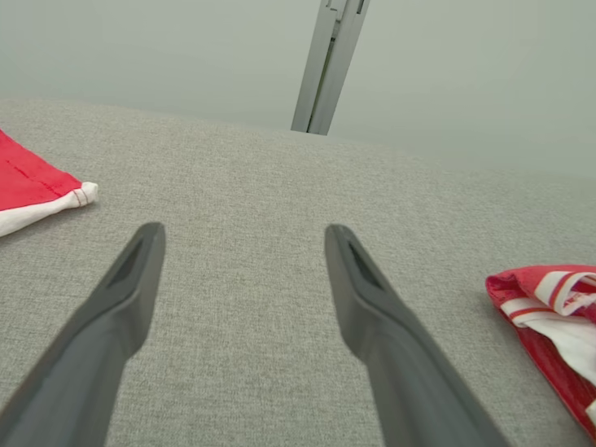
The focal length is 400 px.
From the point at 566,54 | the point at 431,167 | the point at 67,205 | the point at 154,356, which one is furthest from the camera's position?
the point at 566,54

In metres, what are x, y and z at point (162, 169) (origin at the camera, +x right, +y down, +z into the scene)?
(-0.113, -0.045, 0.319)

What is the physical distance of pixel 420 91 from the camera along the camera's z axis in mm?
782

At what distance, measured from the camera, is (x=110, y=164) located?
31.1 cm

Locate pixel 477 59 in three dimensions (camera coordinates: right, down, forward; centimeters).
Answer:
(31.8, -29.6, 75.8)

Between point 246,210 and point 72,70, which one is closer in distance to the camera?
point 246,210

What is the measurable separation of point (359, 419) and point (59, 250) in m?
0.194

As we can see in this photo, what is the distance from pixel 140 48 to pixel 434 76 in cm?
53.4

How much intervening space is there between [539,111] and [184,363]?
0.876 metres

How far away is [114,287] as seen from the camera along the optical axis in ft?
0.253

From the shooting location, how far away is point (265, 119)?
0.770m

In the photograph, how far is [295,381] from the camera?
0.674 ft

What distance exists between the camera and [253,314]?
0.749ft

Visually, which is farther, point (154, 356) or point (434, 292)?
point (434, 292)

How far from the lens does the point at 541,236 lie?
37.7 centimetres

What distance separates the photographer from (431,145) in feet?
2.786

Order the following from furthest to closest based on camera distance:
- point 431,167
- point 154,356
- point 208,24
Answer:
point 208,24 → point 431,167 → point 154,356

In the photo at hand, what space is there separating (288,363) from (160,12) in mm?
639

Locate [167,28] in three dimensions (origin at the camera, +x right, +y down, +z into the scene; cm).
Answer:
(-22.2, -33.6, 64.7)

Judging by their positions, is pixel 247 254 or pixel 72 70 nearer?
pixel 247 254

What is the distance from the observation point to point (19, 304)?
192mm

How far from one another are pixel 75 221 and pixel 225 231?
0.337ft

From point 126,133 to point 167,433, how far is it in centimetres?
28.8
